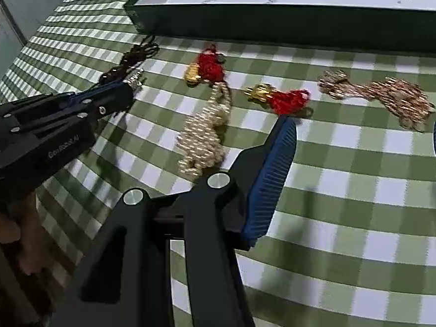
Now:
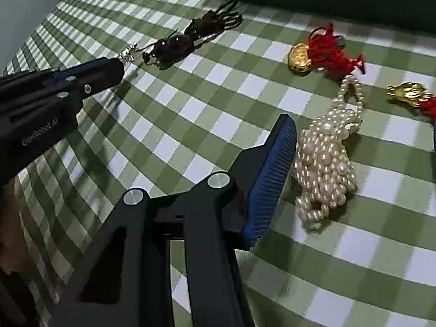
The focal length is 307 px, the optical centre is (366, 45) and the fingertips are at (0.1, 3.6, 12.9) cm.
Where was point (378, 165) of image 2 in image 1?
[235, 146]
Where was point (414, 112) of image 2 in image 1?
[265, 106]
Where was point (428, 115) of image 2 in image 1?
[273, 107]
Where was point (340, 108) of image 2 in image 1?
[211, 107]
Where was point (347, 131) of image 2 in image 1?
[212, 123]
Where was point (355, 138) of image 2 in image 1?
[224, 129]
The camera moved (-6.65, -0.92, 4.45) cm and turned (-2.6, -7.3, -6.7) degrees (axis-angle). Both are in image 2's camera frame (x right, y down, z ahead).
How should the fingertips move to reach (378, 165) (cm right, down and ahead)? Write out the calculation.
Same point in image 1: (235, 146)
Lens distortion: too large to triangulate
Depth ≈ 12.7 cm
Right of the camera ≈ 0.5 cm
Down from the camera ≈ 5.3 cm
From the fingertips = (right, down, depth) − fingertips = (0.5, 5.3, 12.7) − (0.1, 3.6, 12.9) = (0.4, 1.7, -0.2) cm
If I closed now, would that point be between the fingertips? maybe
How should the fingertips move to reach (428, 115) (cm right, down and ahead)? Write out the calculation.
Same point in image 1: (273, 107)
Lens distortion: small
With the camera's turn undone = (273, 107) rotated by (2.6, 7.3, 6.7) degrees = (309, 82)
Parallax in x = 309 − 428 = -119 px
Pixels from centre = 309 − 366 = -57 px
Depth = (focal length × move right − pixels from centre × move ahead) / parallax = (307 × (-6.65) − (-57) × 4.45) / (-119) = (-2041.55 − (-253.65)) / (-119) = -1787.9 / (-119) = 15.0 cm
Right of the camera ≈ 3.2 cm
Down from the camera ≈ 3.5 cm
From the fingertips = (right, down, depth) − fingertips = (3.2, 3.5, 15.0) − (0.1, 3.6, 12.9) = (3.1, -0.1, 2.1) cm
If I closed now, would that point be between the fingertips? no
